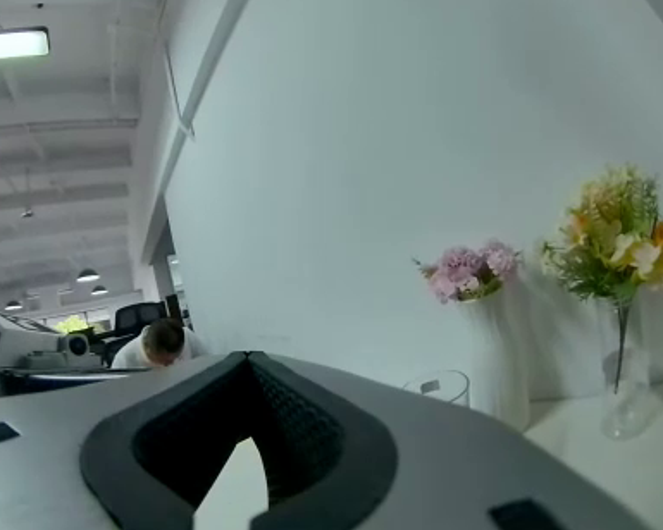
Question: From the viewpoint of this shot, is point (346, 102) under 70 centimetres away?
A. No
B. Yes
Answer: B. Yes

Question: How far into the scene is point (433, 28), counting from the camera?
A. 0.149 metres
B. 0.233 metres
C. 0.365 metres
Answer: C. 0.365 metres

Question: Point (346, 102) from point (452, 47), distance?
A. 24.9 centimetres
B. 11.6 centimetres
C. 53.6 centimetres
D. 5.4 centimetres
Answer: A. 24.9 centimetres

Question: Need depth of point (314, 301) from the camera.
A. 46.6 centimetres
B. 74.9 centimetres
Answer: B. 74.9 centimetres

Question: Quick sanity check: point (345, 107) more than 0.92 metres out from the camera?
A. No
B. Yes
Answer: A. No

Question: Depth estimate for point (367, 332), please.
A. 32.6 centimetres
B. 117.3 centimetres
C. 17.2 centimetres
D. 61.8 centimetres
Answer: D. 61.8 centimetres

